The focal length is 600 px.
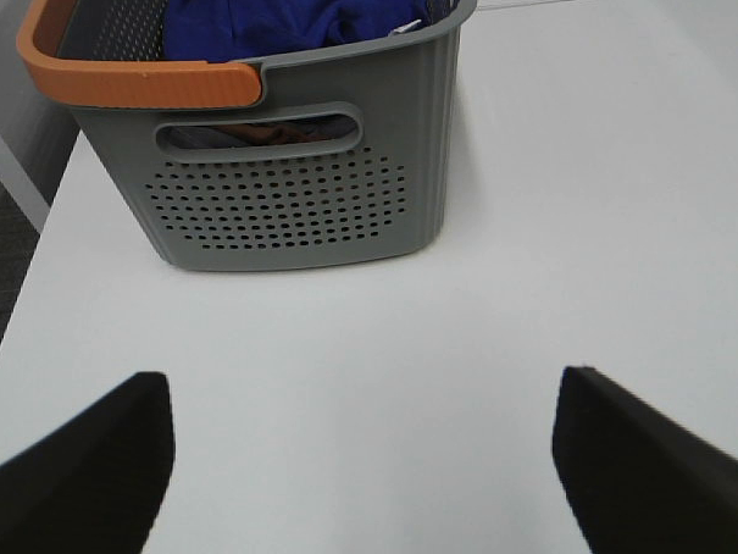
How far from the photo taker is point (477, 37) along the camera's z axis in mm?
646

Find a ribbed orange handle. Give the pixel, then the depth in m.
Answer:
(134, 79), 0.320 m

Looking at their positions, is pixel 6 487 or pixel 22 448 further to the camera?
pixel 22 448

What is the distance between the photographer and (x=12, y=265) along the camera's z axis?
1.366m

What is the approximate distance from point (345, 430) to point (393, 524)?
2.47 inches

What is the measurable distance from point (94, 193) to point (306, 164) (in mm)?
255

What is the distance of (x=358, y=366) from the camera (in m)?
0.410

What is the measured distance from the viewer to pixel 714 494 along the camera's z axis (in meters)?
0.076

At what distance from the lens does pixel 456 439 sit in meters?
0.375

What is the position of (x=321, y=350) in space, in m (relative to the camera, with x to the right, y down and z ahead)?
(-0.033, 0.051, 0.420)

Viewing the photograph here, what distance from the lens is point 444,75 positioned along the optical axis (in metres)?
0.340

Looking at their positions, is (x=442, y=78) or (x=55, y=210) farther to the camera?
(x=55, y=210)

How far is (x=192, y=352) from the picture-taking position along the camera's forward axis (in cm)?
42.6

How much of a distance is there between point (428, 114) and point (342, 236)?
0.388ft

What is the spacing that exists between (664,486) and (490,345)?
0.331 metres

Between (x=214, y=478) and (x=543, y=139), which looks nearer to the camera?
(x=214, y=478)

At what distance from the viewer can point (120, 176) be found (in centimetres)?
38.9

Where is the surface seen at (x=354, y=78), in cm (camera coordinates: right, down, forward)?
(-0.8, -11.1, 33.3)
